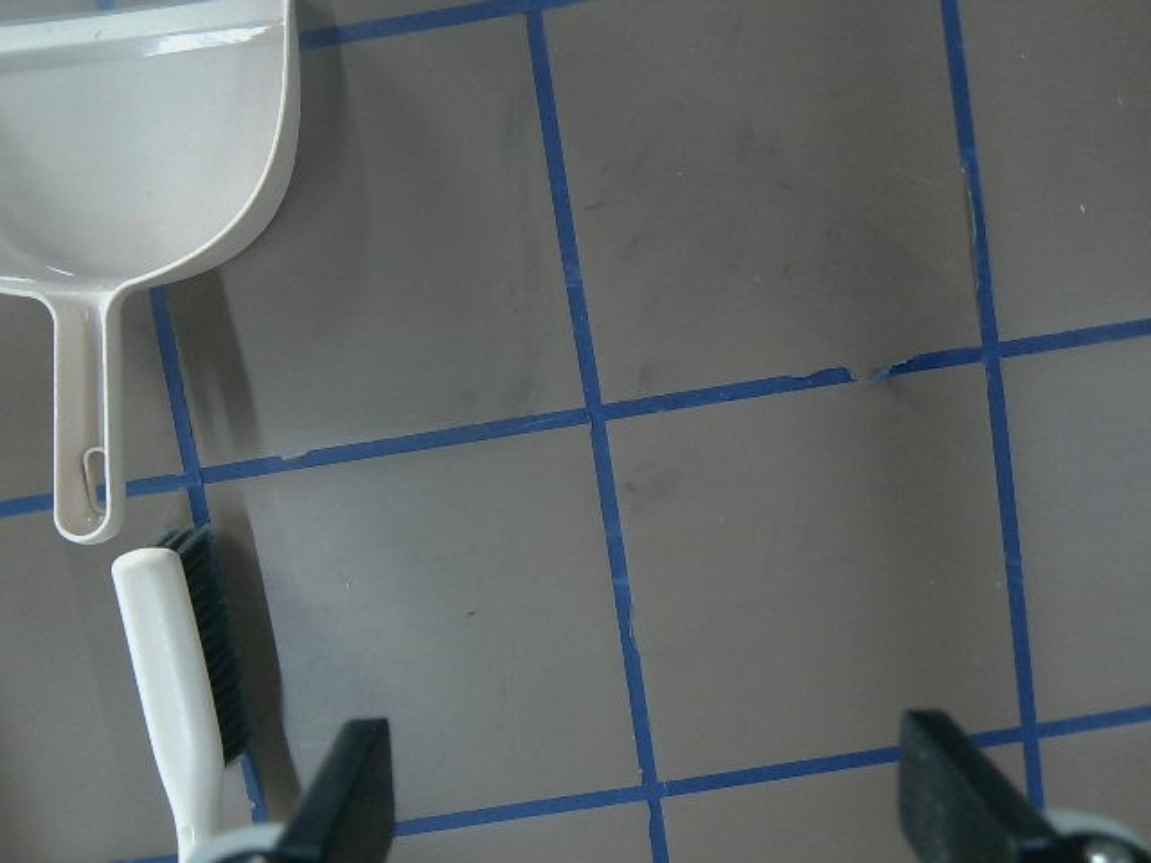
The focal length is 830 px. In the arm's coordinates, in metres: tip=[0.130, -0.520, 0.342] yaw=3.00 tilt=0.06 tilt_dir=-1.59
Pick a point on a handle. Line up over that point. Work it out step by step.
Handle: pixel (85, 319)
Where the gripper would land: (606, 508)
Gap right in the picture ≈ -0.278 m
Gap up in the picture ≈ 0.113 m
Picture right, in the arm's axes = (cos(yaw), sin(yaw)) = (cos(3.00), sin(3.00)) = (-0.990, 0.141)
Picture up, in the arm's axes = (-sin(yaw), cos(yaw)) = (-0.141, -0.990)
Move = gap right × picture right + gap up × picture up = -0.278 × (-0.990, 0.141) + 0.113 × (-0.141, -0.990) = (0.259, -0.151) m
Goal = tip + move = (0.130, -0.520) + (0.259, -0.151) = (0.389, -0.671) m
Length of the move = √(0.259² + (-0.151)²) = 0.300 m
Already lined up (within 0.02 m)? 0.300 ≥ 0.02, so no
